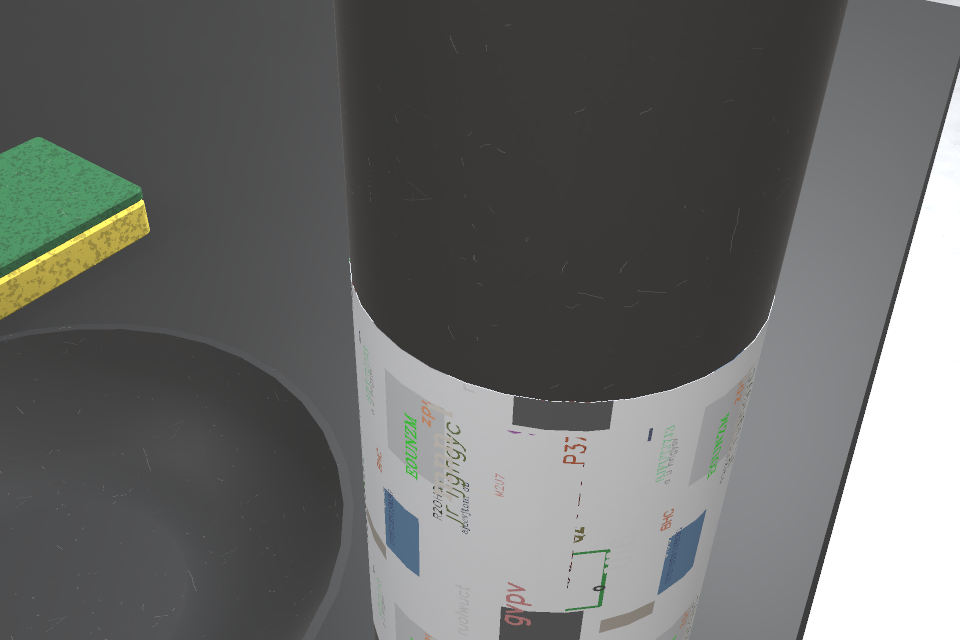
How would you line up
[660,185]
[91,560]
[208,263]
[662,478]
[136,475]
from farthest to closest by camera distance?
1. [208,263]
2. [136,475]
3. [91,560]
4. [662,478]
5. [660,185]

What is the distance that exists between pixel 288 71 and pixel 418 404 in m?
0.45

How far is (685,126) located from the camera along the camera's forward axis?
16.0 centimetres

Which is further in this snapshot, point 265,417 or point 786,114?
point 265,417

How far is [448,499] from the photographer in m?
0.22

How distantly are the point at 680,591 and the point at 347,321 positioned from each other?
0.23m

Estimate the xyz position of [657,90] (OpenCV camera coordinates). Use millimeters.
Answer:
(25, -33, 155)

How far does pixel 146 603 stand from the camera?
0.34 meters

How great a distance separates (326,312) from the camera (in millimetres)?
455

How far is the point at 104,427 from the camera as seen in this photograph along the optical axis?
1.257ft

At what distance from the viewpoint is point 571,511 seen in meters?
0.21

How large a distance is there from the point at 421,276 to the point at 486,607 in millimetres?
86

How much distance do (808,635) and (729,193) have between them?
1.02 meters

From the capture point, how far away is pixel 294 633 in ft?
0.99

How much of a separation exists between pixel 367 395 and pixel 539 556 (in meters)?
0.05

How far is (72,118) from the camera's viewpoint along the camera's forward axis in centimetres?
57.4

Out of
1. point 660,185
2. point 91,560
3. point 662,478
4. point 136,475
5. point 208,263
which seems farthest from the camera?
point 208,263

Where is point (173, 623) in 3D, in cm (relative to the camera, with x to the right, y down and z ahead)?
(-9.4, 9.3, 33.2)

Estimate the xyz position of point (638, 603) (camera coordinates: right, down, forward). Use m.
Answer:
(0.035, 0.062, 0.239)

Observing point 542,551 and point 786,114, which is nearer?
point 786,114

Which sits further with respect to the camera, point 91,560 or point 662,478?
point 91,560

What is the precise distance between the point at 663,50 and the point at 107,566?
0.27 m

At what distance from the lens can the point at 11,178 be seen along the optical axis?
1.582ft
